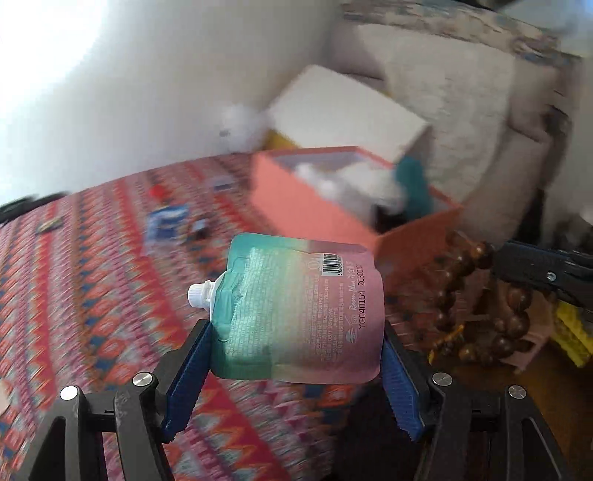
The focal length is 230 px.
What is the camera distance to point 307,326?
9.8 centimetres

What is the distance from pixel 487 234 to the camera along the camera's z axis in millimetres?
621

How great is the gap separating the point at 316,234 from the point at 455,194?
55.3 centimetres

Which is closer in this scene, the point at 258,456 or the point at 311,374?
the point at 311,374

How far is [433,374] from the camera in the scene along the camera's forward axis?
2.71 inches

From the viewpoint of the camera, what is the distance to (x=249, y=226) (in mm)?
451

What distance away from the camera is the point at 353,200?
0.384 metres

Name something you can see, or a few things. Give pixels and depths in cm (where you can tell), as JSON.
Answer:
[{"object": "bracelet", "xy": [478, 300]}, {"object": "spout pouch", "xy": [300, 307], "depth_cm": 10.2}, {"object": "desk", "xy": [93, 296], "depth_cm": 26.0}]

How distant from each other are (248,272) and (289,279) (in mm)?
20

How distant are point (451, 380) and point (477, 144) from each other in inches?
29.42

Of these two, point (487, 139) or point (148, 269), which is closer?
point (148, 269)

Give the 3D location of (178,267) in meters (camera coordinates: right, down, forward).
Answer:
(-0.179, 0.028, 0.340)

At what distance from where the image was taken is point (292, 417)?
20.7 centimetres

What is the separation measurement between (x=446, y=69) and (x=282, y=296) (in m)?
0.777

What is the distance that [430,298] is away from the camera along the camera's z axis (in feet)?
1.255

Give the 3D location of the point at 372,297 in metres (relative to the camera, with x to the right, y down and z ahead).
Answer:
(0.033, 0.022, 0.104)

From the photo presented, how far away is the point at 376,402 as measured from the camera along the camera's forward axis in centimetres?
22.8

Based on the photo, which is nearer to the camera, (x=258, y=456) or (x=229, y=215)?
(x=258, y=456)
